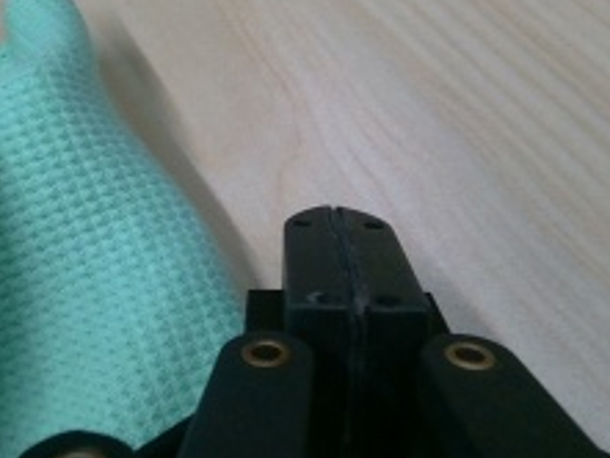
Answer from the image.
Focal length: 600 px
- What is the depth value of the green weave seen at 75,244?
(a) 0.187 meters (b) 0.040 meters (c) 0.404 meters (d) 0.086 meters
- d
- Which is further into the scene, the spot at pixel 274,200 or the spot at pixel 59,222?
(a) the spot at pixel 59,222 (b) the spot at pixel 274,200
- b
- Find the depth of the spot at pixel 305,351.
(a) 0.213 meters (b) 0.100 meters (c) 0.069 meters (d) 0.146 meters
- c
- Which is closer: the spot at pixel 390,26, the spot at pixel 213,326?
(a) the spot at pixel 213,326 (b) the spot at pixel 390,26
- a
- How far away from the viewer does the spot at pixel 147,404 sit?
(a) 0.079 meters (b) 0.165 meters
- a
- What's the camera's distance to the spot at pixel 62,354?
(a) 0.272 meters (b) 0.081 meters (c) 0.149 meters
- b
